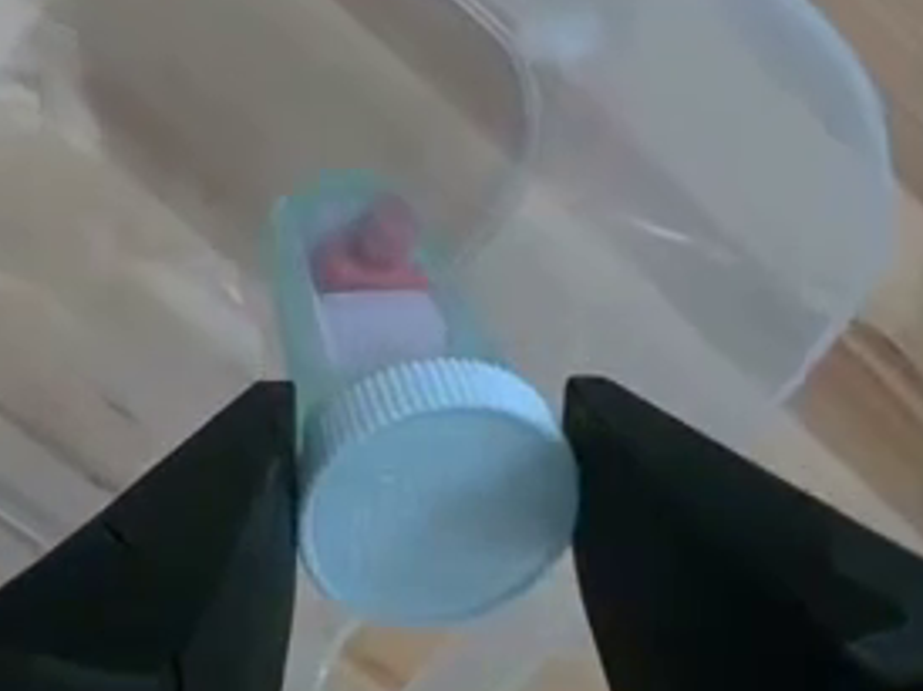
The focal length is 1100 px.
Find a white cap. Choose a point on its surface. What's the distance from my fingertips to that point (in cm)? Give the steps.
Where the fingertips would meet: pixel (452, 418), depth ≈ 10.9 cm
White cap: pixel (436, 460), depth ≈ 9.3 cm
Ahead = object depth − fingertip depth = 9.3 − 10.9 = -1.6 cm
Right of the fingertips ≈ -0.3 cm
Down from the fingertips ≈ 0.1 cm
Straight-line distance = √(ahead² + right² + down²) = √((-1.6)² + (-0.3)² + 0.1²) = 1.6 cm
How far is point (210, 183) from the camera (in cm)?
17.6
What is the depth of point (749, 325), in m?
0.188
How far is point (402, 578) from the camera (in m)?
0.096
